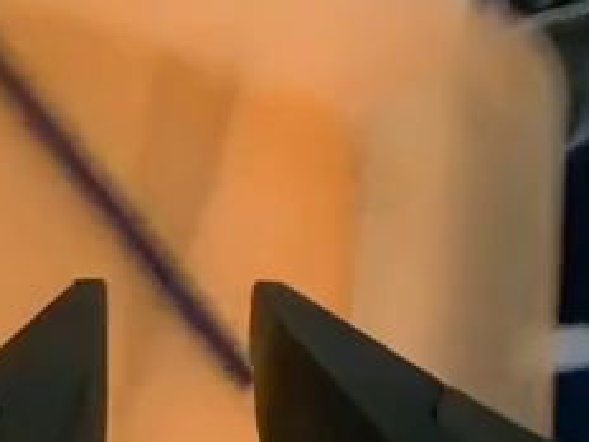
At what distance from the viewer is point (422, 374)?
0.268 ft

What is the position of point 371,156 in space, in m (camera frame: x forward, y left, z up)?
(0.289, -0.025, 0.022)

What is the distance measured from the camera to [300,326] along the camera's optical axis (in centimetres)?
9.2

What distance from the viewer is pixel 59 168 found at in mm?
216

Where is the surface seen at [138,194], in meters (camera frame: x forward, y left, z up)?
(0.231, 0.044, 0.008)

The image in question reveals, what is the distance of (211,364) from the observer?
0.785 feet

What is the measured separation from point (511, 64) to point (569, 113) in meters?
0.079

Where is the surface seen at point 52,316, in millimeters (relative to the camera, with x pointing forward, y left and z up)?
(89, 27, -11)

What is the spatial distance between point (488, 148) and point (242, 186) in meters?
0.072

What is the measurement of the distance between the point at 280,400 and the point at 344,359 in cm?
1.2

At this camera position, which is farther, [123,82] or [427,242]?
[427,242]

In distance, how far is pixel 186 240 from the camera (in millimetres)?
239

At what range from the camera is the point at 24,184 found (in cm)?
20.9

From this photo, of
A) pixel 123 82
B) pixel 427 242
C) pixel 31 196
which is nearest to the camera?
pixel 31 196

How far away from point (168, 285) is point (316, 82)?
0.082 m

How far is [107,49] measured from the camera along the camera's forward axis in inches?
9.04

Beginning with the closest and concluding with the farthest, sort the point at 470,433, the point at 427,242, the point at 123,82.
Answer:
the point at 470,433, the point at 123,82, the point at 427,242

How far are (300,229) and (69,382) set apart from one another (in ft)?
0.642

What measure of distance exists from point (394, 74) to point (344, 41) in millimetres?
26

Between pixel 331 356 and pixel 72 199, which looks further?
pixel 72 199

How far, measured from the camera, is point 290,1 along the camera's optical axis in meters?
0.219

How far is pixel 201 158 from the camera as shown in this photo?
0.809 ft

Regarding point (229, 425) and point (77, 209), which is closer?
point (77, 209)
